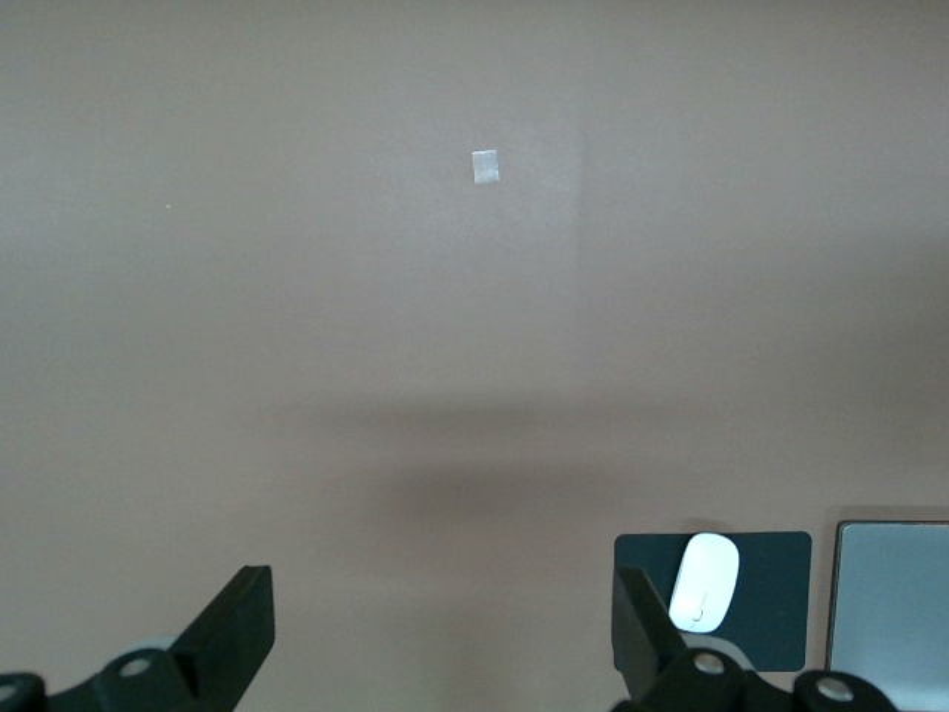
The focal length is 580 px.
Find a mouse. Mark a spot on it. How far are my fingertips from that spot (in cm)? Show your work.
Where the fingertips would meet: pixel (443, 579), depth: about 16.4 cm
Mouse: pixel (706, 579), depth: about 59.6 cm
Forward = object depth - fingertip depth = 59.6 - 16.4 = 43.2 cm
Right of the fingertips: about 24.7 cm
Down from the fingertips: about 16.4 cm
Straight-line distance = sqrt(forward^2 + right^2 + down^2) = sqrt(43.2^2 + 24.7^2 + 16.4^2) = 52.4 cm
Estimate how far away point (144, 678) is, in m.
0.100
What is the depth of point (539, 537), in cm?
61.5
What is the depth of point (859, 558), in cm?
59.8
